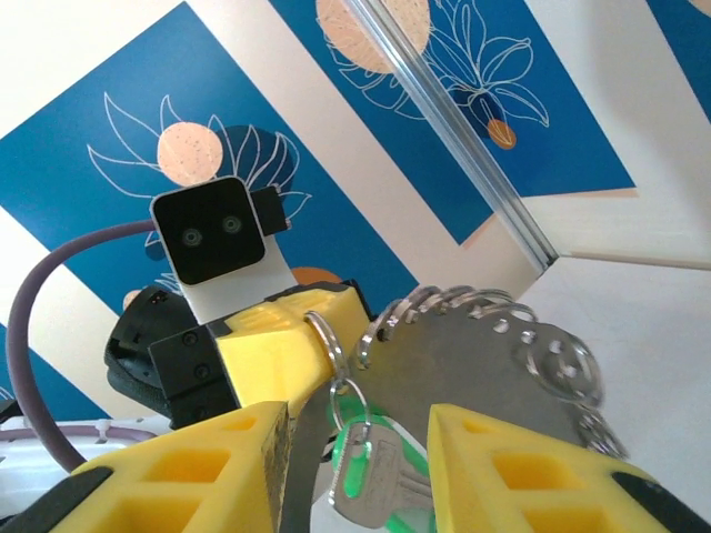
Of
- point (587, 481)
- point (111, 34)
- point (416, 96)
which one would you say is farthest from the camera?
point (416, 96)

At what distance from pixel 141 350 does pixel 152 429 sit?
91 mm

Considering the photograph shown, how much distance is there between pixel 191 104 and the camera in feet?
2.274

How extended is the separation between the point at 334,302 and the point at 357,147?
2.184 ft

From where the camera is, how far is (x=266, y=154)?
2.397 ft

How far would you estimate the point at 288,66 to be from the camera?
0.727m

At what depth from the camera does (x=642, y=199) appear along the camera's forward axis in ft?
1.941

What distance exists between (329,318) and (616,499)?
8.4 centimetres

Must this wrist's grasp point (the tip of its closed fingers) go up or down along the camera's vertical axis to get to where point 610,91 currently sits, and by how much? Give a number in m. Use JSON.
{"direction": "up", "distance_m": 0.241}

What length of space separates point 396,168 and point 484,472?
76.0 centimetres

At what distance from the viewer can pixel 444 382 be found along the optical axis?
0.125 meters

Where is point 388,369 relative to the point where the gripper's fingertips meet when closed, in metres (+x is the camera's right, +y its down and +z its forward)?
(0.008, -0.005, 0.029)

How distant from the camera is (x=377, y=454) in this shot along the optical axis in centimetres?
11.4

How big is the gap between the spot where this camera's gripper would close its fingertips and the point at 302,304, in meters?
0.067

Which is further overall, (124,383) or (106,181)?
(106,181)

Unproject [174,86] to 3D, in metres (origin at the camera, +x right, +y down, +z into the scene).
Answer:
(-0.281, -0.285, 0.684)

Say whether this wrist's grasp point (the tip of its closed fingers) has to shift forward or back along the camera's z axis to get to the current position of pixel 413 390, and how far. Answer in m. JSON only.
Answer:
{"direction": "forward", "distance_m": 0.029}

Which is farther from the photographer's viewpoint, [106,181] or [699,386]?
[106,181]

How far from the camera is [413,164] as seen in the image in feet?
2.625

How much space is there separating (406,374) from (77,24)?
775mm

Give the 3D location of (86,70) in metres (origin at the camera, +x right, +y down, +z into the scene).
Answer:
(-0.402, -0.295, 0.650)

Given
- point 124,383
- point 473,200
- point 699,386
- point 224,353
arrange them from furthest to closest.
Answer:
point 473,200, point 699,386, point 124,383, point 224,353

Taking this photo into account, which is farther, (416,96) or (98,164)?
(416,96)

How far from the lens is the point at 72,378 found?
68.2cm

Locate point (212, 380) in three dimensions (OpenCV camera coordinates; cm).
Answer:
(-5.9, 4.7, 18.1)

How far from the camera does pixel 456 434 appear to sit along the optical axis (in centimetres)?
7.4

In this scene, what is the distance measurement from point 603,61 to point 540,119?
145mm
